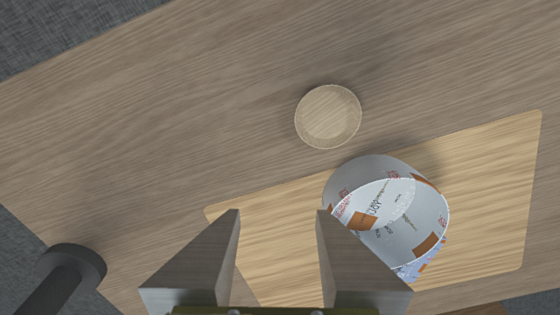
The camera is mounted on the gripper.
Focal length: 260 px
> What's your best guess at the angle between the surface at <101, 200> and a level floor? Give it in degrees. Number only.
0
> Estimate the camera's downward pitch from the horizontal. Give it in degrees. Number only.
62
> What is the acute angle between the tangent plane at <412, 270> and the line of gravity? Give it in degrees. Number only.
90
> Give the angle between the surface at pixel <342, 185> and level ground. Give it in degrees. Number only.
87
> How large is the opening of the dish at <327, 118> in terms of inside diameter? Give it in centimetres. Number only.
7.1
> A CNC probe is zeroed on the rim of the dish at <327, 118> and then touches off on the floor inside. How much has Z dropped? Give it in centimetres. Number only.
0.9
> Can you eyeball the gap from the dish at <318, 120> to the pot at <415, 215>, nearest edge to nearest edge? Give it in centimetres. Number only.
2.8
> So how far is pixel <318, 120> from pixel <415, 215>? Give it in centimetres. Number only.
18.4
